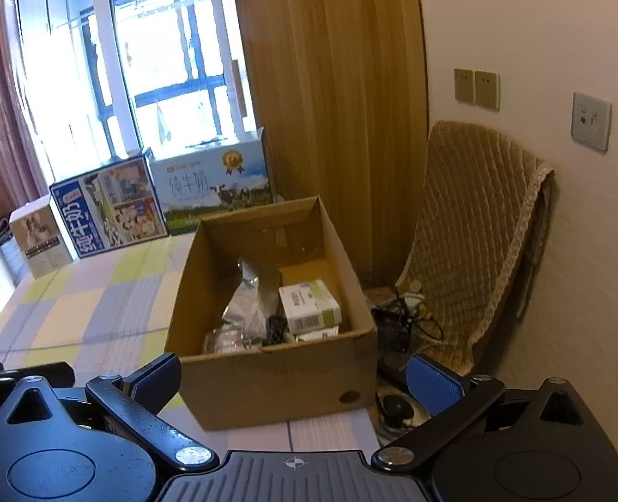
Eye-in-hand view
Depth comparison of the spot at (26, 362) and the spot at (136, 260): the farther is the spot at (136, 260).
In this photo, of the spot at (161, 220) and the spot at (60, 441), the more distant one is the spot at (161, 220).
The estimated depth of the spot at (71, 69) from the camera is 225.1 centimeters.
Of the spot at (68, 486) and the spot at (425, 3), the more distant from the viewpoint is the spot at (425, 3).
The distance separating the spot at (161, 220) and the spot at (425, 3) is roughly 93.0 centimeters.
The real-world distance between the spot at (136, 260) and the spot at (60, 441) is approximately 79.5 centimeters.
